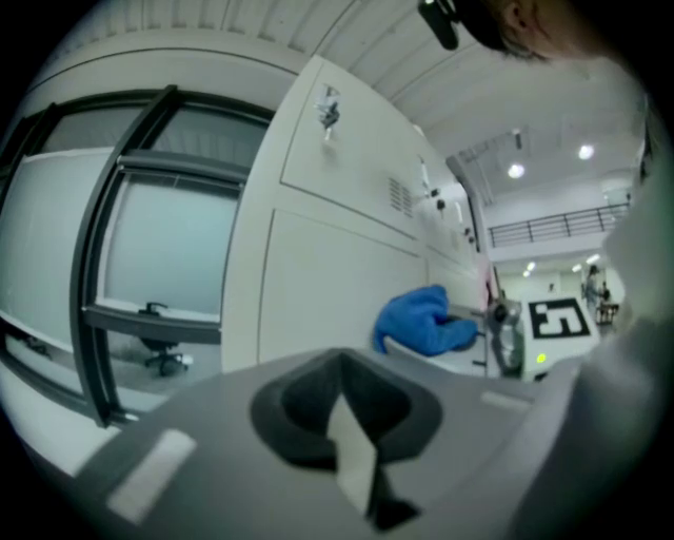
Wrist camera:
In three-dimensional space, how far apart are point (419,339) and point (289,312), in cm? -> Somewhere around 11.5 centimetres.
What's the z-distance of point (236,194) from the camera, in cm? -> It's roughly 73.8 centimetres from the lens.
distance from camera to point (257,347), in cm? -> 12.2 centimetres or so.
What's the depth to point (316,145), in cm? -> Point (316,145) sits about 17.3 centimetres away.
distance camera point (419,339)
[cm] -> Around 11.3 centimetres.
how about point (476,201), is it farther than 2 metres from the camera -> Yep
